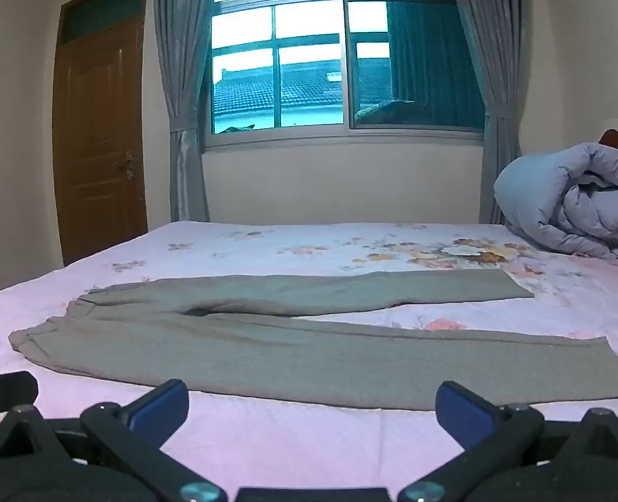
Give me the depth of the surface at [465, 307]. around 58.7 cm
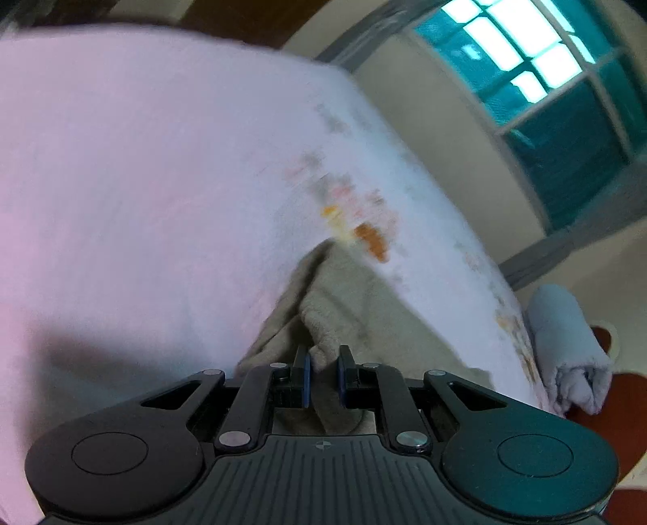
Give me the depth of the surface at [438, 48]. around 126.4 cm
